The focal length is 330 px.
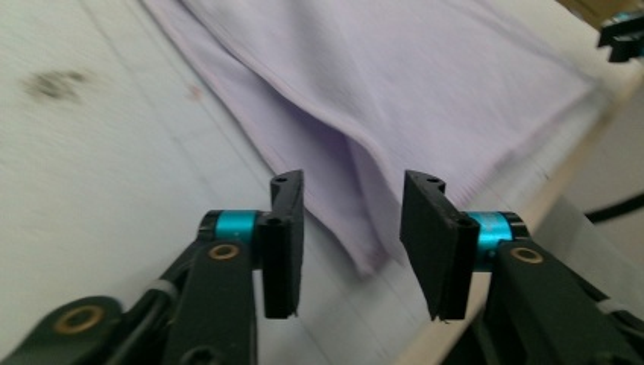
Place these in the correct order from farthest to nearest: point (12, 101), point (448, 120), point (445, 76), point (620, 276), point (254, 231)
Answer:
1. point (620, 276)
2. point (445, 76)
3. point (448, 120)
4. point (12, 101)
5. point (254, 231)

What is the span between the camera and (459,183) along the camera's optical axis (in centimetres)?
18.8

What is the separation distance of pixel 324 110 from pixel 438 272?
0.119 m

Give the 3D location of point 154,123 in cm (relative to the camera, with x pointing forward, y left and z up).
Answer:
(14.5, 7.4, 2.6)

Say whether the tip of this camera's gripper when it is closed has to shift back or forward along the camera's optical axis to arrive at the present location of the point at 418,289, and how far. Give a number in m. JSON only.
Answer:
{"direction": "forward", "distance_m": 0.029}

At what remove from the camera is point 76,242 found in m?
0.110

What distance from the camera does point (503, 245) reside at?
0.235 feet

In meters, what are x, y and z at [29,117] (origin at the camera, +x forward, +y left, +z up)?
(0.128, 0.115, 0.025)

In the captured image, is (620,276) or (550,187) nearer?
(550,187)

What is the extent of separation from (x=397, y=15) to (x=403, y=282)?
0.232 m

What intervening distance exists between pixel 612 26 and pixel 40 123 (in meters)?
0.451

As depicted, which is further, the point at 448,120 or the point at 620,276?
the point at 620,276

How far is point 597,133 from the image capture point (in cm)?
28.8

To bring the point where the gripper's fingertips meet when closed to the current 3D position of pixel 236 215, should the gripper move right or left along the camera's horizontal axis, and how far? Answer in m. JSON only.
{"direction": "left", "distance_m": 0.031}

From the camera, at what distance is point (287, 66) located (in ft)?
0.636

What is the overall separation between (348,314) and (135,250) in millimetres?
81

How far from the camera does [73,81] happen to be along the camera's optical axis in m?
0.144

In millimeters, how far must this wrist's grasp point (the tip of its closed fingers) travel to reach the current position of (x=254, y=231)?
44

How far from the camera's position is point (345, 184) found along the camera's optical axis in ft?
0.525

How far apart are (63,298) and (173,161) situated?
0.061 metres

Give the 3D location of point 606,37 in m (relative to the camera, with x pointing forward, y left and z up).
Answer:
(0.320, -0.278, 0.142)

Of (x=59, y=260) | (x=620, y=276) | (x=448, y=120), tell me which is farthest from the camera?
(x=620, y=276)

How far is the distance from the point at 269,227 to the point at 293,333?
0.204ft

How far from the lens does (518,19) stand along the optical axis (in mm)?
384

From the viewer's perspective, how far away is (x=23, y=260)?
0.102m

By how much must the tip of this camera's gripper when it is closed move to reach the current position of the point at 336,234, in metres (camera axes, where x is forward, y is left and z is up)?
(0.027, 0.004, -0.015)

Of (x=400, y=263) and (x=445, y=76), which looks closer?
(x=400, y=263)
